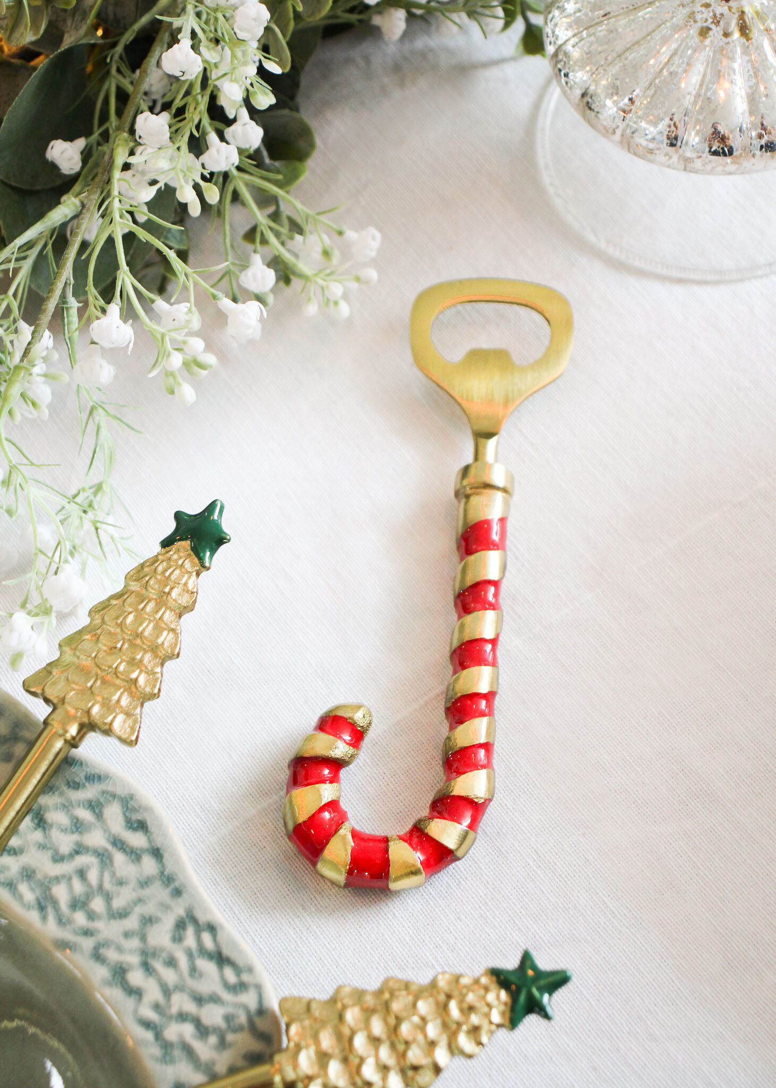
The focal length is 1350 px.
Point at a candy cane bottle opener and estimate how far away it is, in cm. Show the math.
Location: (470, 632)
Opposite edges: (374, 885), (522, 284)
Size in pixels = √((522 − 374)² + (885 − 284)²) = 619 px
Physical size ≈ 16.1 cm
Depth = focal length × physical size ÷ size in pixels = 1350 × 16.1 ÷ 619 = 35.1 cm
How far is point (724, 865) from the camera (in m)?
0.34
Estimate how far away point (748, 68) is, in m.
0.37
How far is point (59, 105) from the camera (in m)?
0.37
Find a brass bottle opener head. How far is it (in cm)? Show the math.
Location: (490, 367)
Opposite edges: (477, 458), (501, 280)
Size in pixels = √((501 − 477)² + (458 − 280)²) = 180 px
Physical size ≈ 5.2 cm
Depth = focal length × physical size ÷ size in pixels = 1350 × 5.2 ÷ 180 = 39.0 cm
